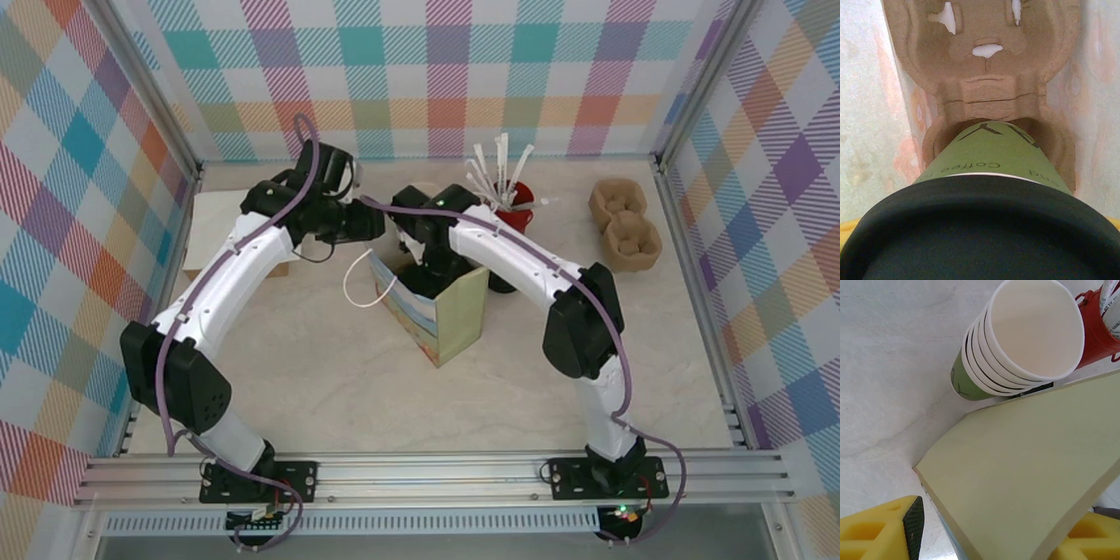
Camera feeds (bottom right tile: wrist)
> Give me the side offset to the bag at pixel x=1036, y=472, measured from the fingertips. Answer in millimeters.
23 to the right
